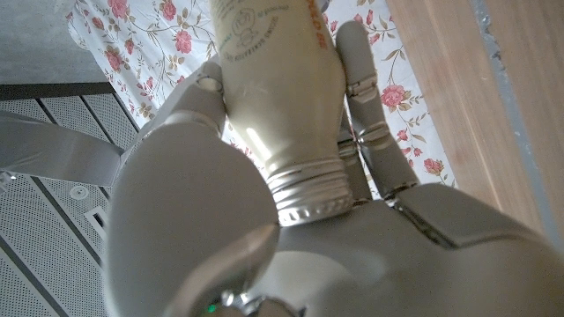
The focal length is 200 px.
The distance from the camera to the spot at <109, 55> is 69.9 cm.
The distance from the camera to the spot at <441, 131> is 42.0 cm.
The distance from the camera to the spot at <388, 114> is 46.6 cm.
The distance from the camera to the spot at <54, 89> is 115.1 cm.
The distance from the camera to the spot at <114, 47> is 68.4 cm.
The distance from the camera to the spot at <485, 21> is 18.1 cm.
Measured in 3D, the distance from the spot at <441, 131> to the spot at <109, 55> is 103.1 cm.
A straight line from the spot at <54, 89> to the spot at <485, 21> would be 181.1 cm long.
